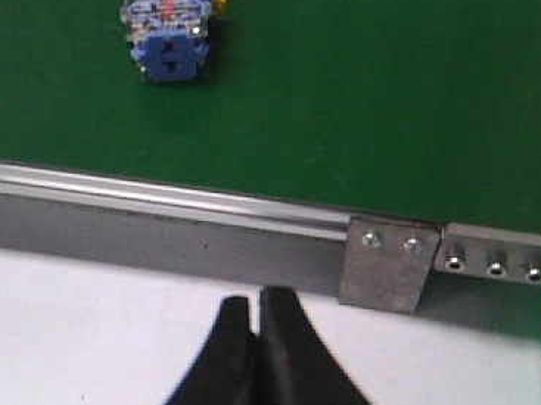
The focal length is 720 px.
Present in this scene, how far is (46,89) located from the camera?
30.5 cm

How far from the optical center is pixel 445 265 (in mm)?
277

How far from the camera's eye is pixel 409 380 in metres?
0.31

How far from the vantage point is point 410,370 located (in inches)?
12.41

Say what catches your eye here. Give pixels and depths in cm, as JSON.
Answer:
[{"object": "bolted metal bracket", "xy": [389, 265], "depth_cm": 29.5}]

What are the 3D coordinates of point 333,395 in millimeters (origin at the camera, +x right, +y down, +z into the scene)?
(7, 22, 84)

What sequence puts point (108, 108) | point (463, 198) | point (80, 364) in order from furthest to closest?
point (80, 364) > point (108, 108) > point (463, 198)

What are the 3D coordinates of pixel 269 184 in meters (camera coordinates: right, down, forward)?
(-0.001, -0.007, 0.280)

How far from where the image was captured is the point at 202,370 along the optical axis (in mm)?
90

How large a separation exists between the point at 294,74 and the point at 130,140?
0.247ft

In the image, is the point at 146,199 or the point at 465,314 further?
the point at 465,314

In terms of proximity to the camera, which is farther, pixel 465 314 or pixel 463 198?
pixel 465 314

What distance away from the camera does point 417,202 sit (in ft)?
0.90

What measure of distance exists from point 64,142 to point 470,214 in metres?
0.16

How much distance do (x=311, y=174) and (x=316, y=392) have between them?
0.20 metres

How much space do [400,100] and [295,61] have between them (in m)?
0.05

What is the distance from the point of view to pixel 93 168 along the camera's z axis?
286 mm

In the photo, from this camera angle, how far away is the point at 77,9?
0.33 m
